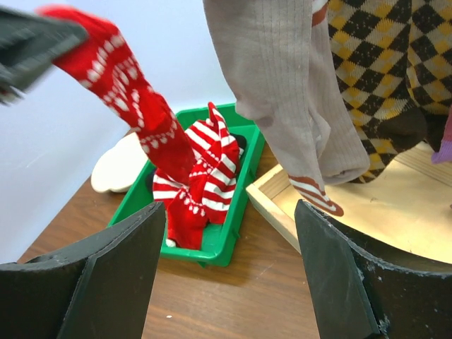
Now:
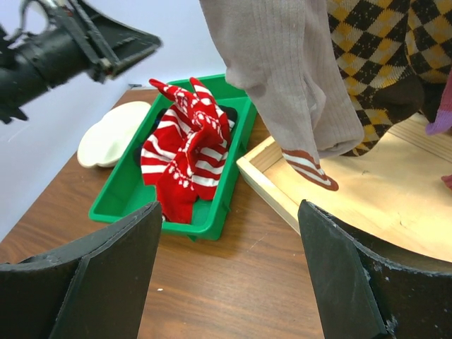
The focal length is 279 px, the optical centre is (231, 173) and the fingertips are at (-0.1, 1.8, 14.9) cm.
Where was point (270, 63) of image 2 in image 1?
[277, 98]
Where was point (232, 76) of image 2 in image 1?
[241, 108]
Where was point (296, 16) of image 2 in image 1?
[301, 59]
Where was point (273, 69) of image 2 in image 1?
[280, 104]
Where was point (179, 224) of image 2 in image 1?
[189, 250]
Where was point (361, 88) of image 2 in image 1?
[366, 119]
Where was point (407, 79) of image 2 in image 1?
[410, 111]
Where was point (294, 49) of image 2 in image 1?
[300, 87]
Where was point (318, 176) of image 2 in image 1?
[324, 202]
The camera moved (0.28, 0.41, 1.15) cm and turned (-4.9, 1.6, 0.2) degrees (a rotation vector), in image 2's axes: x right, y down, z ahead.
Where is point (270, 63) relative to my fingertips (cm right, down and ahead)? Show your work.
Same point in image 1: (277, 98)
Lens distortion: small
With the camera's turn undone = (277, 98) rotated by (4.9, -1.6, -0.2) degrees = (270, 72)
Shift in y = 72 − 63 = 9 px, too small to triangulate
Estimated depth ≈ 22.1 cm
Right of the camera = (x − centre x) × depth / focal length = (270 − 231) × 22.1 / 279 = 3.1 cm
Down from the camera = (y − centre y) × depth / focal length = (63 − 173) × 22.1 / 279 = -8.7 cm
Offset = (right, down, depth) − fingertips = (3.1, -8.7, 22.1) − (-0.1, 1.8, 14.9) = (3.2, -10.5, 7.2) cm
If I closed now, would that point be between the fingertips? no
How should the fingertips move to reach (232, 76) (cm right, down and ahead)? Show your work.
Same point in image 1: (241, 108)
Lens distortion: small
With the camera's turn undone = (241, 108) rotated by (4.9, -1.6, -0.2) degrees = (233, 82)
Shift in y = 82 − 76 = 6 px, too small to triangulate
Estimated depth ≈ 25.2 cm
Right of the camera = (x − centre x) × depth / focal length = (232 − 231) × 25.2 / 279 = 0.1 cm
Down from the camera = (y − centre y) × depth / focal length = (76 − 173) × 25.2 / 279 = -8.8 cm
Offset = (right, down, depth) − fingertips = (0.1, -8.8, 25.2) − (-0.1, 1.8, 14.9) = (0.2, -10.6, 10.3) cm
If I closed now, would that point be between the fingertips? no
